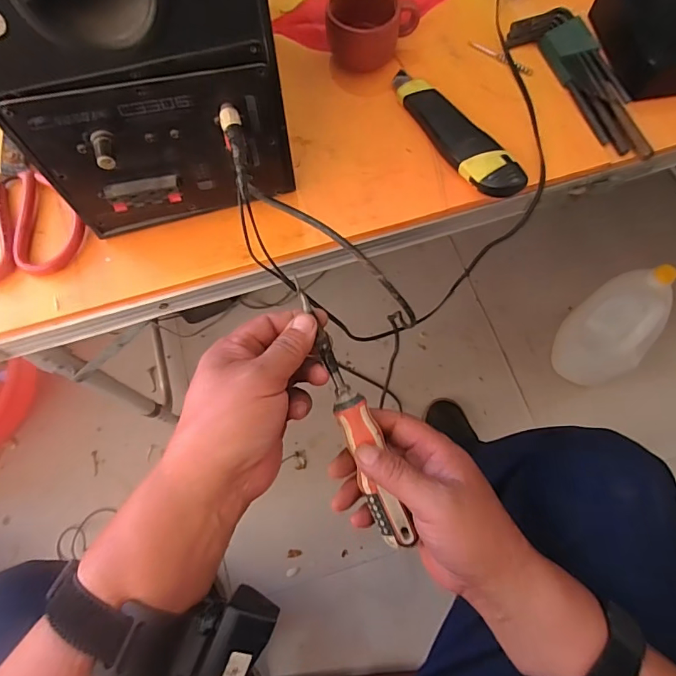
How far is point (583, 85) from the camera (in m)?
0.392
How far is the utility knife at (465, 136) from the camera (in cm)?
39.1
